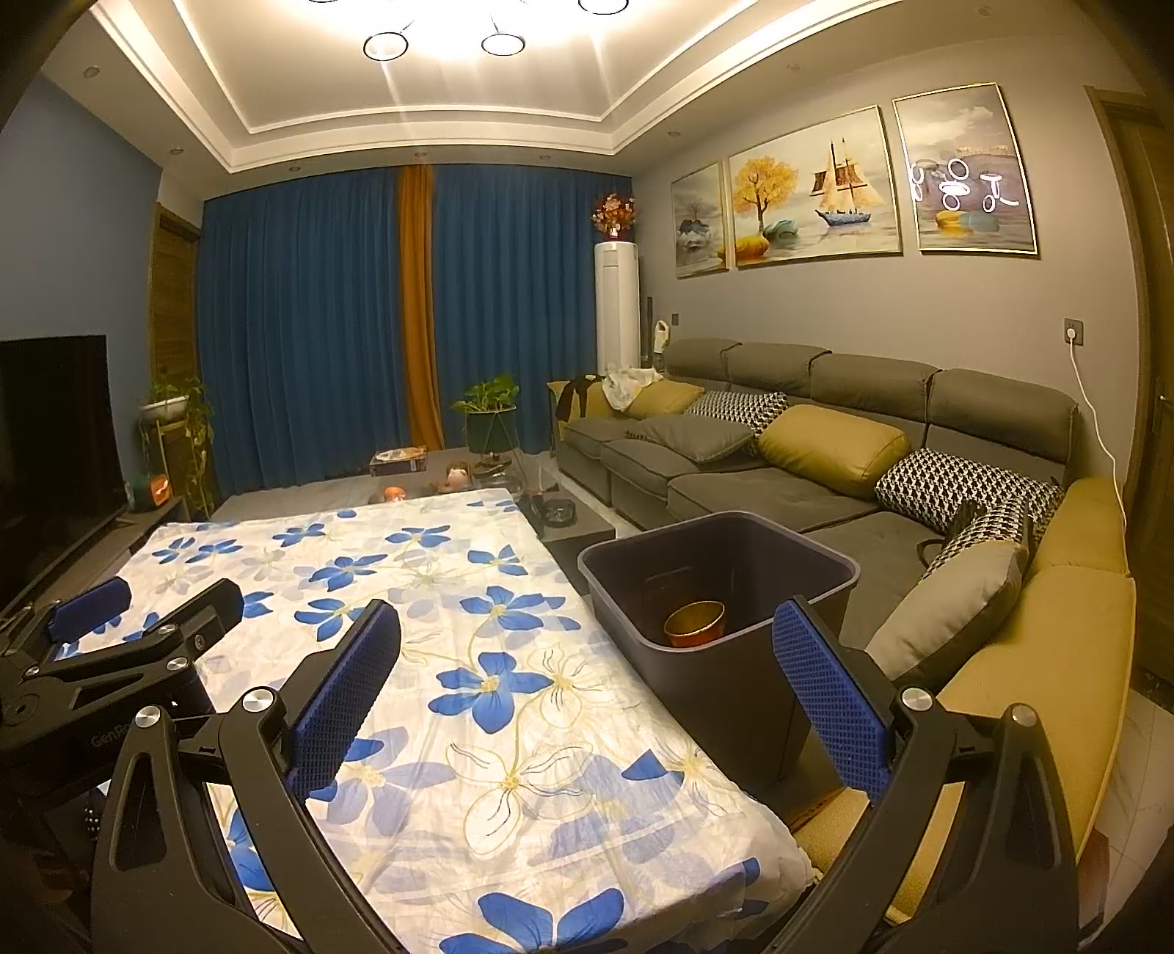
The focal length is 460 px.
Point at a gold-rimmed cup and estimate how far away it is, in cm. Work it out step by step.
Location: (695, 623)
Edge pixels: (665, 635), (725, 614)
Span in the image = sqrt((725 - 665)^2 + (635 - 614)^2) = 64 px
Physical span ≈ 7.6 cm
Depth = focal length * physical span / span in the image = 460 * 7.6 / 64 = 54.6 cm
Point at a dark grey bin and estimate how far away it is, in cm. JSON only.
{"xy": [741, 646], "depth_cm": 30.4}
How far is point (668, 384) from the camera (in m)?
2.722
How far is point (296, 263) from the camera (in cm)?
259.8
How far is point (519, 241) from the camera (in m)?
3.226
